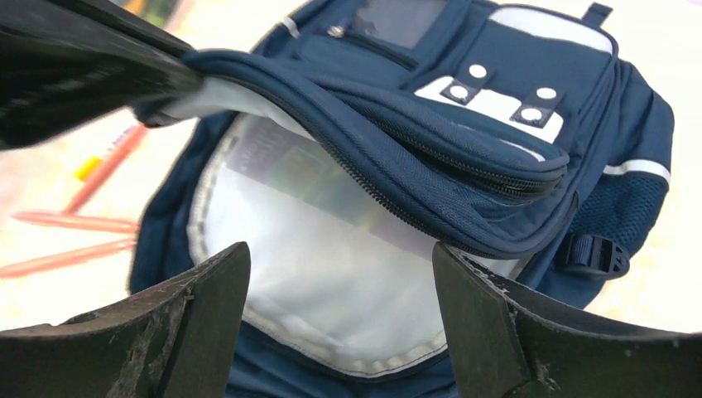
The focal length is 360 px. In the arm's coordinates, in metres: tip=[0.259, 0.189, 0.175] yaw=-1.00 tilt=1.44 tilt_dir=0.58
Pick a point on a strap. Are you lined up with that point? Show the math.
Strap: at (591, 257)
Where the gripper would land if lowered vertically: (359, 318)
Offset right in the picture ≈ 0.152 m
Offset up in the picture ≈ 0.030 m
Picture right, in the arm's axes = (cos(yaw), sin(yaw)) = (cos(-1.00), sin(-1.00)) = (0.540, -0.841)
Picture up, in the arm's axes = (-sin(yaw), cos(yaw)) = (0.841, 0.540)
Move = offset right * picture right + offset up * picture up = 0.152 * (0.540, -0.841) + 0.030 * (0.841, 0.540) = (0.107, -0.112) m
Goal = tip + move = (0.259, 0.189) + (0.107, -0.112) = (0.366, 0.077) m
Distance to move = sqrt(0.107^2 + (-0.112)^2) = 0.155 m
Lined up (within 0.02 m)? 0.155 >= 0.02, so no
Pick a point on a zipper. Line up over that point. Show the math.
Zipper: at (339, 31)
Where the gripper would land if lowered vertically: (359, 318)
Offset right in the picture ≈ -0.011 m
Offset up in the picture ≈ 0.257 m
Picture right, in the arm's axes = (cos(yaw), sin(yaw)) = (cos(-1.00), sin(-1.00)) = (0.540, -0.841)
Picture up, in the arm's axes = (-sin(yaw), cos(yaw)) = (0.841, 0.540)
Move = offset right * picture right + offset up * picture up = -0.011 * (0.540, -0.841) + 0.257 * (0.841, 0.540) = (0.210, 0.148) m
Goal = tip + move = (0.259, 0.189) + (0.210, 0.148) = (0.469, 0.337) m
Distance to move = sqrt(0.210^2 + 0.148^2) = 0.257 m
Already lined up (within 0.02 m)? 0.257 >= 0.02, so no
